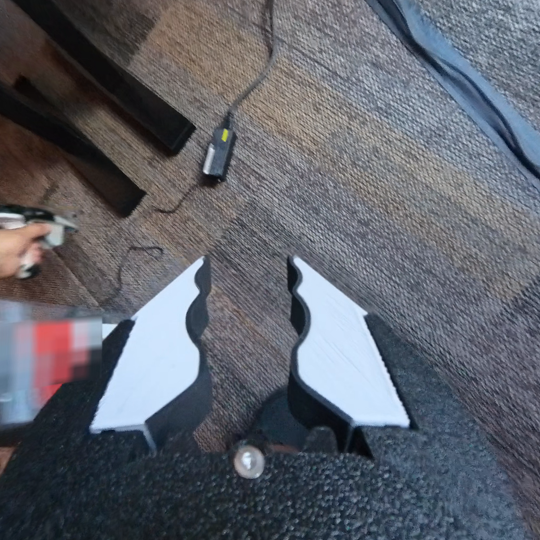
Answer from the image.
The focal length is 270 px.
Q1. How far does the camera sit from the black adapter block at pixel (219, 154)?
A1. 60.7 centimeters

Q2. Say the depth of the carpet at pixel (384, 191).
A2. 55.8 centimeters

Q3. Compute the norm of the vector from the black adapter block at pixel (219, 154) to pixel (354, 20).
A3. 38.0 centimeters

